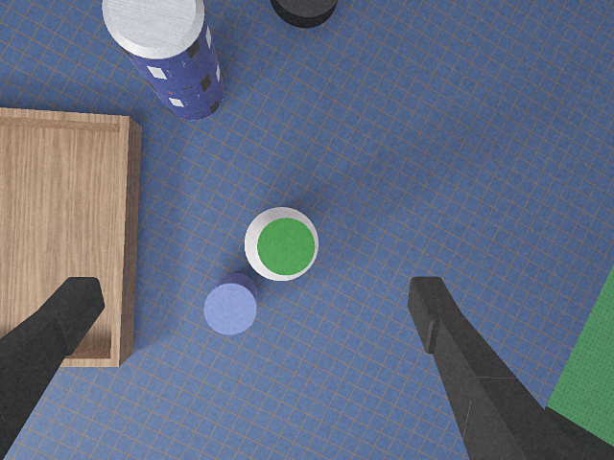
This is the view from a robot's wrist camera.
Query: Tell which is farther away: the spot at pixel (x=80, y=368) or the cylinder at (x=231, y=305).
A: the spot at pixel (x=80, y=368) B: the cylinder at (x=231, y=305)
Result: A: the spot at pixel (x=80, y=368)
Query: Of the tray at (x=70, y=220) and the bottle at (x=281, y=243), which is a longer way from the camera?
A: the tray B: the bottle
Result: A: the tray
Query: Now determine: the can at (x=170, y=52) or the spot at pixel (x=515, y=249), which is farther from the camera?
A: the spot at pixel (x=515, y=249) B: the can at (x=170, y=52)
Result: A: the spot at pixel (x=515, y=249)
